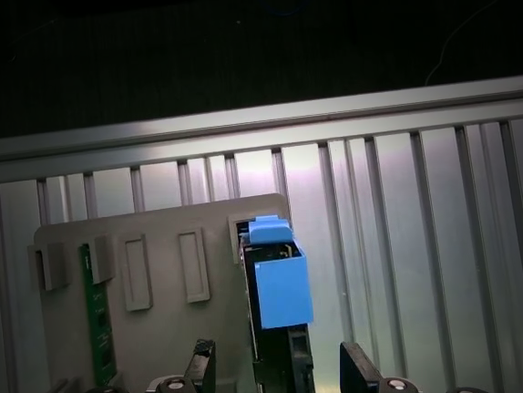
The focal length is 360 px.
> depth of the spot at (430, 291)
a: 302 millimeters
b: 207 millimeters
a
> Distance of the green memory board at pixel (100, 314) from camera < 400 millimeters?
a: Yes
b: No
a
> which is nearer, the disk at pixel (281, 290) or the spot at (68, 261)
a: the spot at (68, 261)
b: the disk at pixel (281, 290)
b
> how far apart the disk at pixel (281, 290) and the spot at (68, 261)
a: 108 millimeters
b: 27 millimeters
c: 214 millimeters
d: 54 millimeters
c
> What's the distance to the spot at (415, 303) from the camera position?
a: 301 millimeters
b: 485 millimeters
a
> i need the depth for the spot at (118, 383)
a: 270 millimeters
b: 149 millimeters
a
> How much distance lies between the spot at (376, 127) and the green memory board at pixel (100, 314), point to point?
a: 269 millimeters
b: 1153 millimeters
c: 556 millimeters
a
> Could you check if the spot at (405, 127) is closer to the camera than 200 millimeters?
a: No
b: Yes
a
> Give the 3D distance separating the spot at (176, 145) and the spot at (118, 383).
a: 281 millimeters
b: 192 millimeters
b
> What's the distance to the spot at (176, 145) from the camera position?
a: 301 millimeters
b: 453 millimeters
a
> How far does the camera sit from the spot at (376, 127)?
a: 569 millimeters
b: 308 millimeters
b
